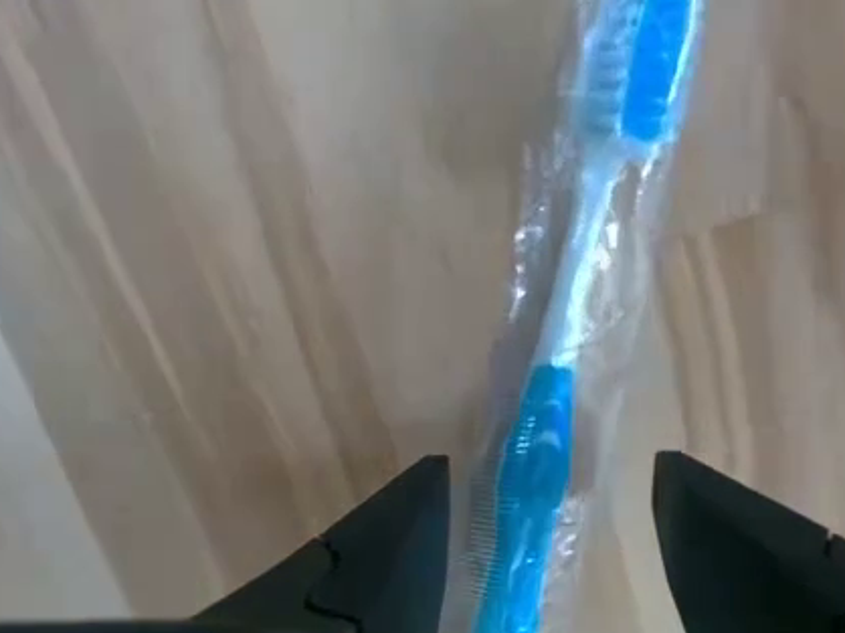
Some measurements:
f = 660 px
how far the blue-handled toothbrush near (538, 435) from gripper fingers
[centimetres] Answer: That's about 0.8 centimetres.
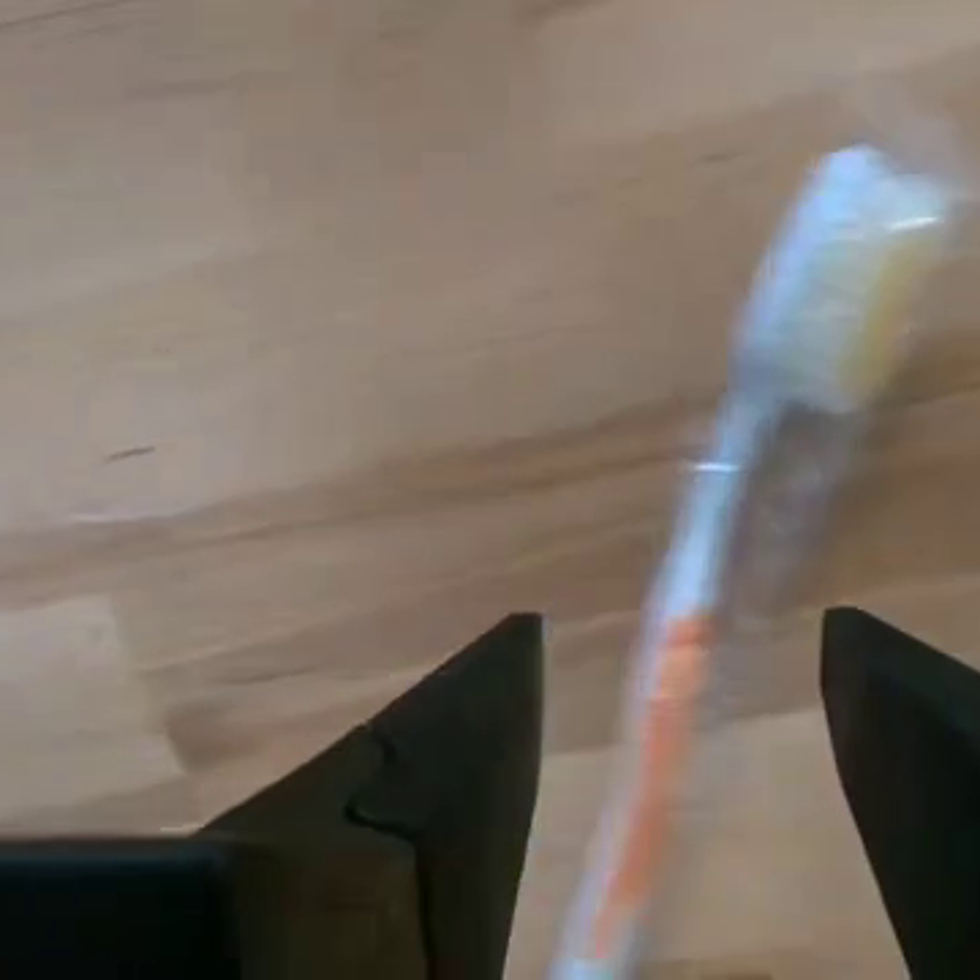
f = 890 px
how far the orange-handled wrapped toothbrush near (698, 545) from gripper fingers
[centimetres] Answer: That's about 2.8 centimetres.
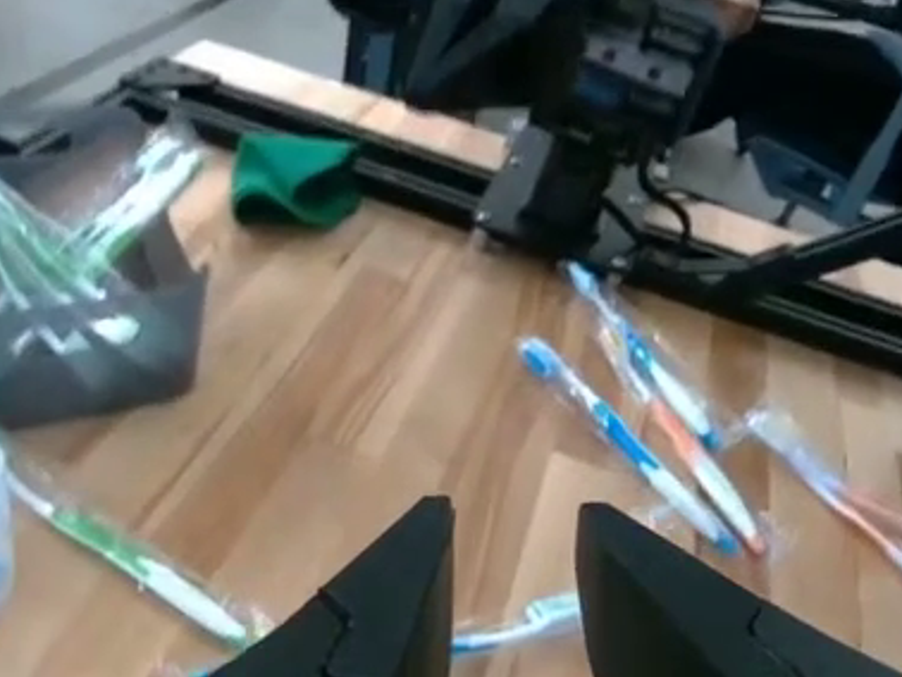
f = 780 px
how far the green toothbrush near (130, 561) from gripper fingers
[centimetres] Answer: That's about 28.6 centimetres.
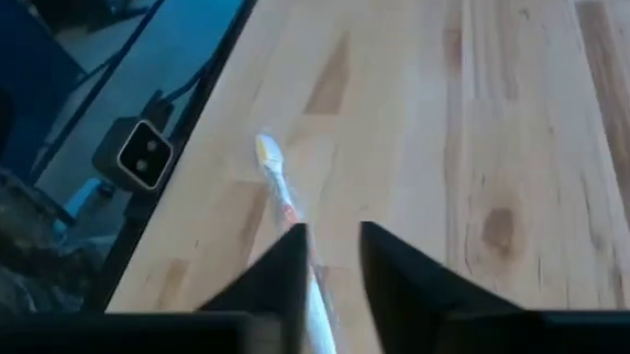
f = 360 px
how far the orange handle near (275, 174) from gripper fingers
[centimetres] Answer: That's about 16.9 centimetres.
